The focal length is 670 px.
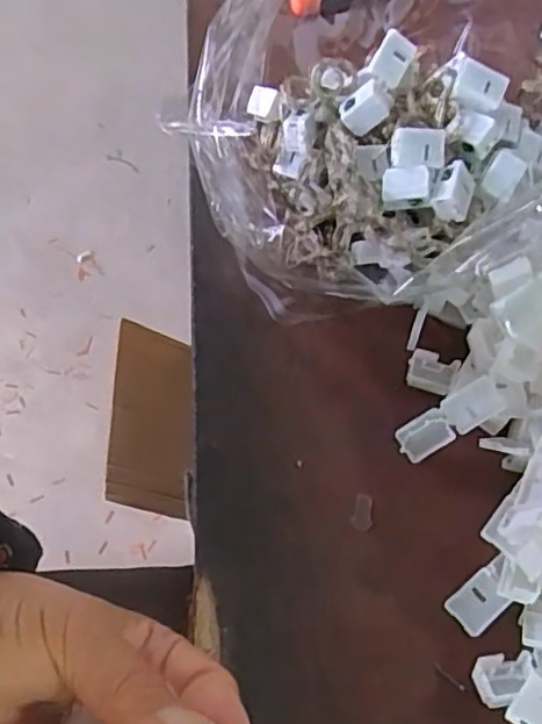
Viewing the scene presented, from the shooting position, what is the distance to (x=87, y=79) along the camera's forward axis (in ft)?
5.335

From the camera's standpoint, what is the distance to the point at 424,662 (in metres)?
0.291

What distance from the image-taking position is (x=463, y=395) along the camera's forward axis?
0.333 m

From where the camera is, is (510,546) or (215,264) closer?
(510,546)

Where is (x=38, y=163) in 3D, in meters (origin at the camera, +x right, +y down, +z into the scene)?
(-0.492, -0.417, 1.486)

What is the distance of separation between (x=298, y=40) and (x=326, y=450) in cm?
28.8

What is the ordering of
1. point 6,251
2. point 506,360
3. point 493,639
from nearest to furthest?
point 493,639
point 506,360
point 6,251

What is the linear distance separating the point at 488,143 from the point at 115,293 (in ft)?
3.288

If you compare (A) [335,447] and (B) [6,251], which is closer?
(A) [335,447]

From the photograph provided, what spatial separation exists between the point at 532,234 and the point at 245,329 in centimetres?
15.9

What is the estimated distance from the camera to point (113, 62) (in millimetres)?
1598

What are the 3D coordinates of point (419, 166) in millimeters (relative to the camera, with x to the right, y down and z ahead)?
(80, -103, 368)

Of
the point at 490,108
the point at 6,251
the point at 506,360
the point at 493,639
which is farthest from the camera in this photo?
the point at 6,251

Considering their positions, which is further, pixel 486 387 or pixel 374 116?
pixel 374 116

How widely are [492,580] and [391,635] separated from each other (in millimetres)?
54

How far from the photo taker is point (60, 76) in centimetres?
165.9

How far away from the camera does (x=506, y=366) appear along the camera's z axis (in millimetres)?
328

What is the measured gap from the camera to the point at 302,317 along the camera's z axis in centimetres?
37.1

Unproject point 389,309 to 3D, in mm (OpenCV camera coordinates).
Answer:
(67, -28, 378)

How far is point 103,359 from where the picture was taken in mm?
1200

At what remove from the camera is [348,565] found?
0.313 m

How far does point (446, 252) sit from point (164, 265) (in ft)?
3.380

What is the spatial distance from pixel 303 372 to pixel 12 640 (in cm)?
20.9
